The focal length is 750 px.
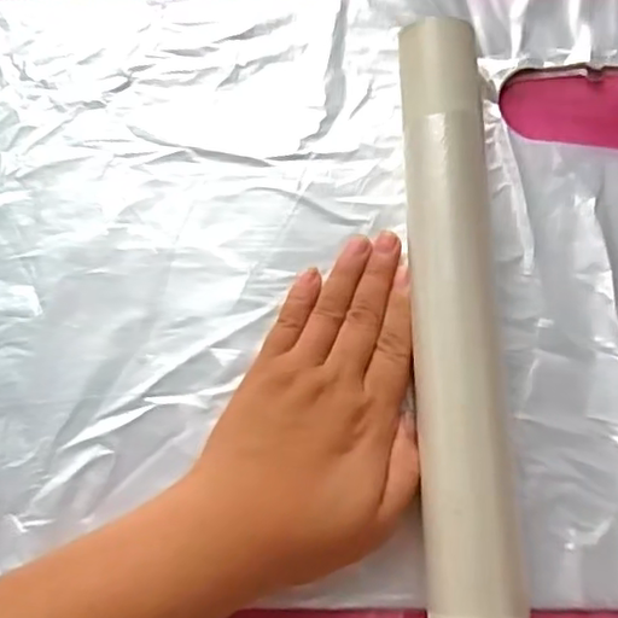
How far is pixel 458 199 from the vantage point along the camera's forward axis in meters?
0.342

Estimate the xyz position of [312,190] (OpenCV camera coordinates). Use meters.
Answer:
(0.002, -0.061, 0.373)

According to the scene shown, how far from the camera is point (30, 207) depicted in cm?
37.6

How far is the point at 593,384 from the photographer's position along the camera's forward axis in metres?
0.350

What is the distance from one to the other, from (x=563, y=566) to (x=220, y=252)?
0.672ft

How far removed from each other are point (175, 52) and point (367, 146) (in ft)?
0.381

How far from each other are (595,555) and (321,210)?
0.194 m

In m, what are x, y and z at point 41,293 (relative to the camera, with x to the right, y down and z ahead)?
(-0.131, -0.008, 0.367)

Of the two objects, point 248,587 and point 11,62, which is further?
point 11,62

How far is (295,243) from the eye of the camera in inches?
14.55

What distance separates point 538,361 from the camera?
354 mm

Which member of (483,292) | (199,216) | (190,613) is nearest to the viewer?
(190,613)

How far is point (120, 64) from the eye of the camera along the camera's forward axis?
390mm

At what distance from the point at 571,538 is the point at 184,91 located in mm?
283

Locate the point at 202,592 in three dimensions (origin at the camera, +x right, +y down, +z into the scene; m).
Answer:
(-0.039, 0.102, 0.291)

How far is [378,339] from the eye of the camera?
1.127 feet

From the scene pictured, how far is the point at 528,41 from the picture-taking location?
385 mm

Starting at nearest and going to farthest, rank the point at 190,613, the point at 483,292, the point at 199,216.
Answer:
the point at 190,613 < the point at 483,292 < the point at 199,216

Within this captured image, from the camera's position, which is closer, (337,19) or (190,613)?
(190,613)

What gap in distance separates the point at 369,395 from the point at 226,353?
7.1 cm

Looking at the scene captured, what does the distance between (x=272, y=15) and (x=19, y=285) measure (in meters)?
0.194

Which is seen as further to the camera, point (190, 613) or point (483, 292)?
point (483, 292)

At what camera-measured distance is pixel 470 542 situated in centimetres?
31.0
